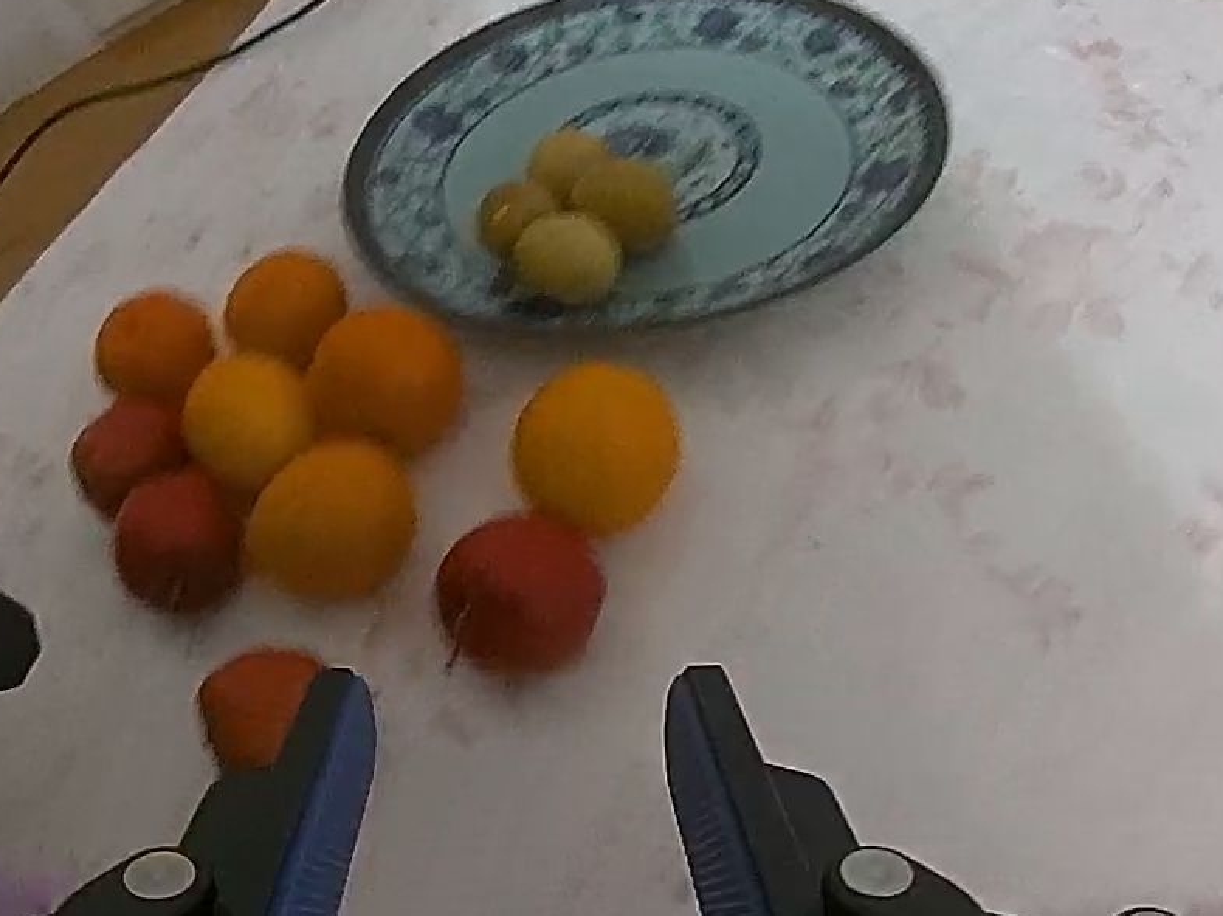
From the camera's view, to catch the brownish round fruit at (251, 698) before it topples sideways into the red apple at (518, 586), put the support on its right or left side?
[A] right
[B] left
[A] right
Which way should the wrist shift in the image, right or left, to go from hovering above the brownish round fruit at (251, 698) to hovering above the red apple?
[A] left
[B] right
[B] right
